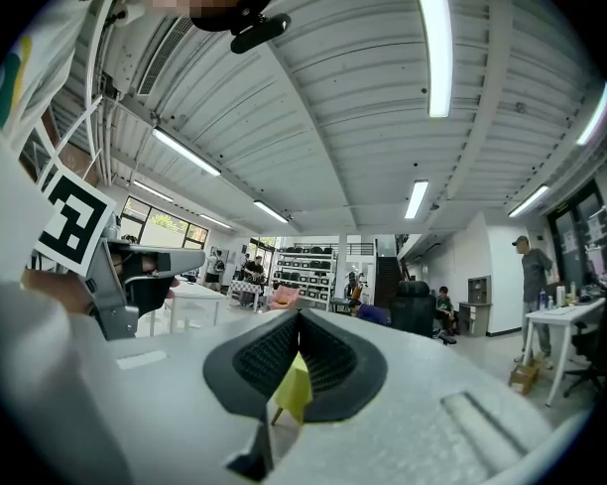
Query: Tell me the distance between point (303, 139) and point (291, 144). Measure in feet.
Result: 0.7 ft
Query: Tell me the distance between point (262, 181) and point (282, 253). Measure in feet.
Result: 8.3 ft
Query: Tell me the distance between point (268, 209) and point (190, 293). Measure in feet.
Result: 7.6 ft
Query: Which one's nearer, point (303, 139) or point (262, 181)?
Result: point (303, 139)
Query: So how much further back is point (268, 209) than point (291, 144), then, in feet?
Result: 4.2 ft
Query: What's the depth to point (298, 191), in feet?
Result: 9.8 ft
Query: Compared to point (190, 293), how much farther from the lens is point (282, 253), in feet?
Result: 11.6 ft
